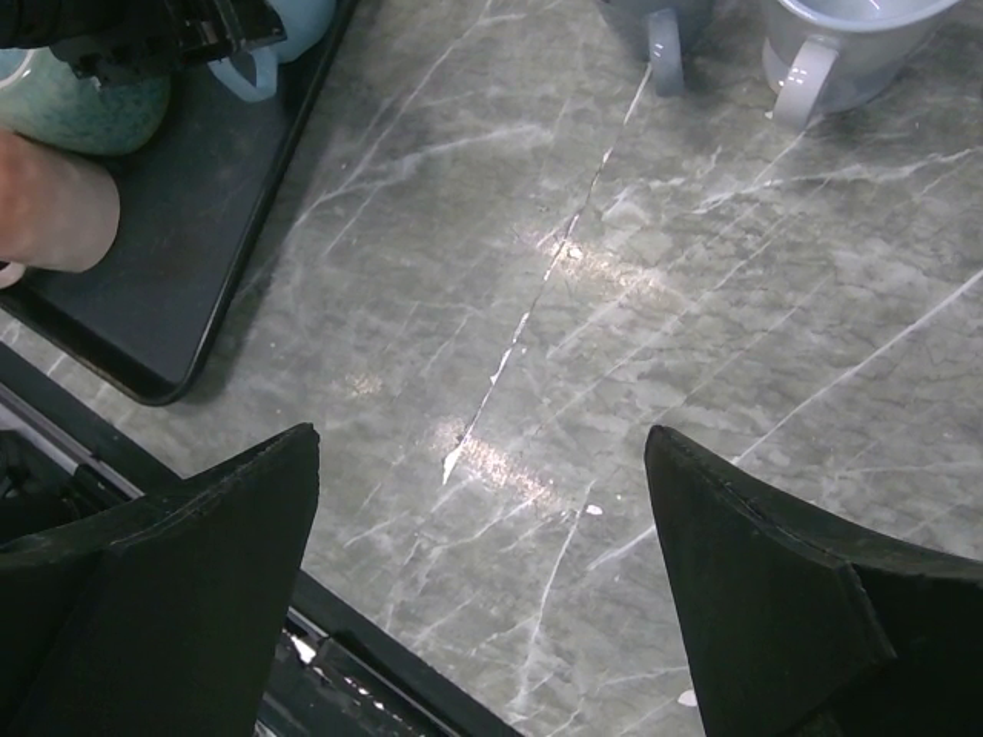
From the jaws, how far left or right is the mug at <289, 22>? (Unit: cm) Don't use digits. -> thirteen centimetres left
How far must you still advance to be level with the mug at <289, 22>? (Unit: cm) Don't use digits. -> thirty-two centimetres
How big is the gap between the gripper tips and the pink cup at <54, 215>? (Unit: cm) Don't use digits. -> forty-one centimetres
